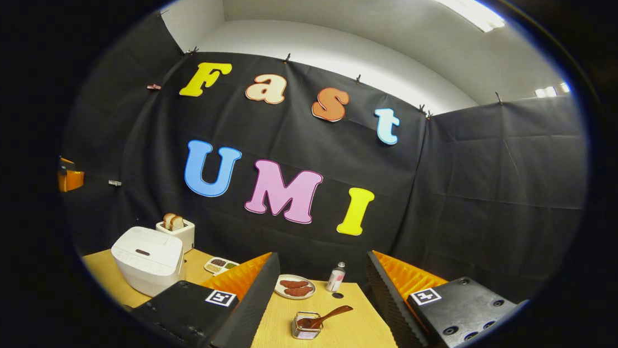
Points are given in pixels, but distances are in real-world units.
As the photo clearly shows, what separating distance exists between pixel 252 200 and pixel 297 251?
1.332 ft

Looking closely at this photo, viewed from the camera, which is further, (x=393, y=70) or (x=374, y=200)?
(x=393, y=70)

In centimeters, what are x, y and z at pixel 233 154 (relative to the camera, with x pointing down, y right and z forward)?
(-12.0, -42.1, 93.1)

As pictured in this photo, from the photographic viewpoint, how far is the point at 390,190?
1.046 m

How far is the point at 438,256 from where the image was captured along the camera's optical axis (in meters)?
0.674

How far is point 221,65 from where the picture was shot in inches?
36.49

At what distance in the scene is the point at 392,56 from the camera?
4.443 ft

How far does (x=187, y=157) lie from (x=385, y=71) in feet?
5.771

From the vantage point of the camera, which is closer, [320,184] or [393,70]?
[320,184]

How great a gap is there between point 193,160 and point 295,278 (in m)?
0.910

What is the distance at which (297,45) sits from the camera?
43.61 inches

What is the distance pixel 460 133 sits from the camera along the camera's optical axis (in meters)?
0.830

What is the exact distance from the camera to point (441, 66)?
129.5cm

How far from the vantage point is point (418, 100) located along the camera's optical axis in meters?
1.325

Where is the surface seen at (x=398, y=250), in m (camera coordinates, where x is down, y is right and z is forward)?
(0.564, 0.565, 0.952)

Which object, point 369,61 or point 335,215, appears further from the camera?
point 369,61

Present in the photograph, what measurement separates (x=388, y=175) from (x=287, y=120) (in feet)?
2.399
